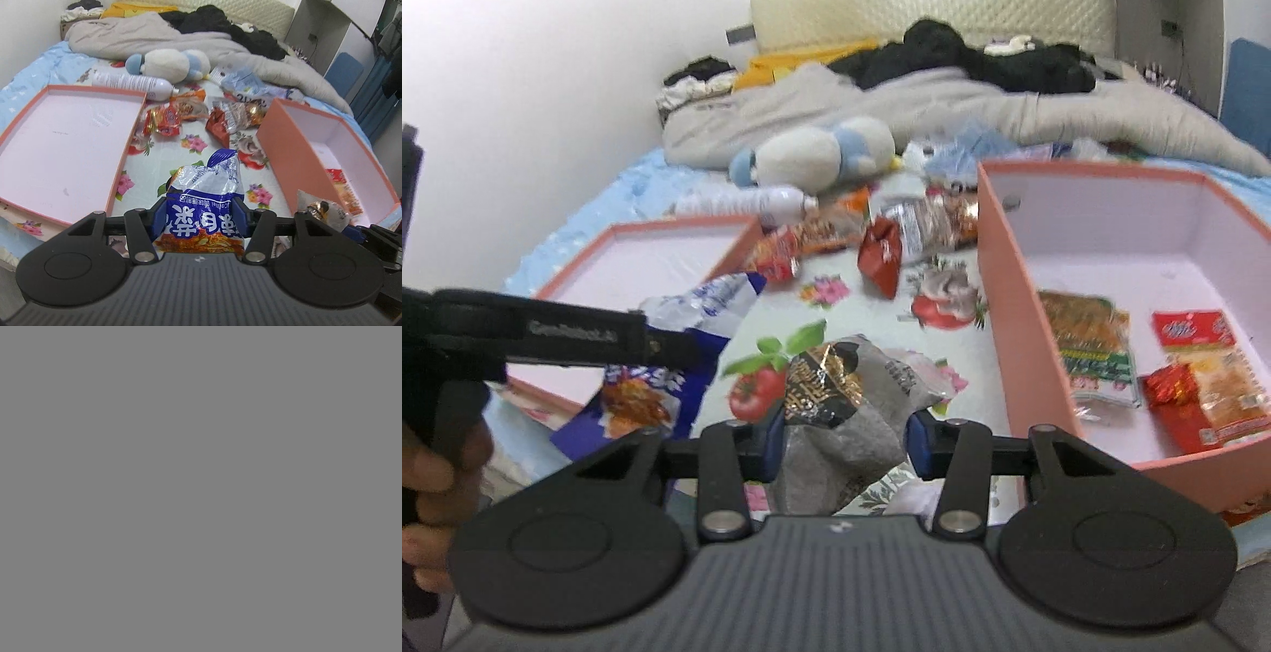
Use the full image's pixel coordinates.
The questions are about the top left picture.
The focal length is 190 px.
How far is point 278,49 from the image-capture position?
2.623 ft

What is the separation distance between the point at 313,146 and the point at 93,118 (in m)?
0.604

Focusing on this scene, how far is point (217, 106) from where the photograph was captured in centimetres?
45.2

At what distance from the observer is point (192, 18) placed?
2.698 ft

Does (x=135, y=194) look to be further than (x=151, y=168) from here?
No

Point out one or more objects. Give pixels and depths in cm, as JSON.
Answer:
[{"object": "white bottle", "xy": [133, 83], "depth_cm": 41.2}, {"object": "plush toy", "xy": [171, 63], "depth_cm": 43.4}, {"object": "floral cloth", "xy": [155, 160], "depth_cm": 33.7}, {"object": "shallow pink lid", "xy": [63, 141], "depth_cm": 30.3}, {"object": "blue-and-silver snack bag", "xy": [204, 183], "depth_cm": 15.0}]

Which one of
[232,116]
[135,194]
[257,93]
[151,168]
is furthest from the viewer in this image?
[257,93]

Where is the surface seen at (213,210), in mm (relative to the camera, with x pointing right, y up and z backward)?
(10, -40, -140)

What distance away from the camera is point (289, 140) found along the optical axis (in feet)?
1.122

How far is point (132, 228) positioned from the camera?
0.080 metres

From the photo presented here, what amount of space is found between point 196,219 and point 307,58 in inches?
92.97

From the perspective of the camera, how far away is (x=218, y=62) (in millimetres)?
596

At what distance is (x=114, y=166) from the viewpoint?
301 millimetres

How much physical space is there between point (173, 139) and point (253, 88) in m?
0.360

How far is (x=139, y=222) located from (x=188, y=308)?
55mm

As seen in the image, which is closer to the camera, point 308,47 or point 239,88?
point 239,88

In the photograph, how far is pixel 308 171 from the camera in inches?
11.34

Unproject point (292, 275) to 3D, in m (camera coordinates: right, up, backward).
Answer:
(0.030, -0.038, -0.046)
